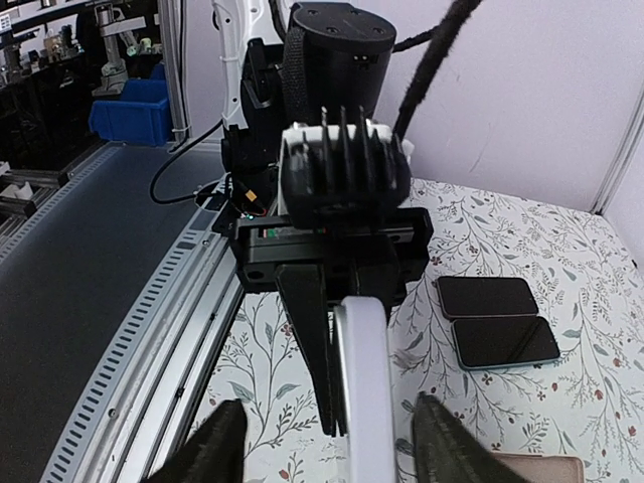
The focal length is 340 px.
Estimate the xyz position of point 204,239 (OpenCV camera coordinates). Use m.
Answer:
(-0.178, 0.001, 0.494)

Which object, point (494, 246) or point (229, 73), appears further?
point (494, 246)

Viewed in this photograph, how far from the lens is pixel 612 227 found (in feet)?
1.94

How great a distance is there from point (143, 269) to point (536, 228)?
0.67 m

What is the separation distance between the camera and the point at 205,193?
0.58 metres

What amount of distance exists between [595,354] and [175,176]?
30.63 inches

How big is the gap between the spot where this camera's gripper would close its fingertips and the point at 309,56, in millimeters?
157

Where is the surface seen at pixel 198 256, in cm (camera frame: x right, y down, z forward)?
(-17.8, 2.4, 46.7)

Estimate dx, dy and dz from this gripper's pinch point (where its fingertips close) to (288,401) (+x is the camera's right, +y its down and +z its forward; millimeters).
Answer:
(-37, 113, 227)

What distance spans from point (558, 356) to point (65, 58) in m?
4.08

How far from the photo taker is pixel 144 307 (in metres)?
0.39

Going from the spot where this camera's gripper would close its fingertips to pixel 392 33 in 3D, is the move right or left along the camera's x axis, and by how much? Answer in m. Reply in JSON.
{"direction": "right", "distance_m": 0.035}

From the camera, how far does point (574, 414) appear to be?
11.55 inches

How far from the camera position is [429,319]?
405 mm

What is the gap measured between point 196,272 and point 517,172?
677 mm

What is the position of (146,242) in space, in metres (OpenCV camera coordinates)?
(-0.275, 0.004, 0.484)

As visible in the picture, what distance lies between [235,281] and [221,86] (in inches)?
17.82

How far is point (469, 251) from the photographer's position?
504 mm

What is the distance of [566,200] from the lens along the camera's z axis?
0.69 metres

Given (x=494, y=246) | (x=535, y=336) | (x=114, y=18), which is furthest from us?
(x=114, y=18)

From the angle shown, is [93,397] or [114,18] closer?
[93,397]

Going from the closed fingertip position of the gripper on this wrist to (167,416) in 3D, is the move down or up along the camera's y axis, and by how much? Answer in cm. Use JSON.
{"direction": "down", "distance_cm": 12.9}

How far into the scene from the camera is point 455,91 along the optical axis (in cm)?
59.4

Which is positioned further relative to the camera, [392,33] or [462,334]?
[462,334]

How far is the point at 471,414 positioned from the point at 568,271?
13.07 inches

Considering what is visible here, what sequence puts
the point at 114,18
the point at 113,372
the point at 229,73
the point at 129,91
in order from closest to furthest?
the point at 113,372
the point at 229,73
the point at 114,18
the point at 129,91

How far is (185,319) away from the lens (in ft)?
1.27
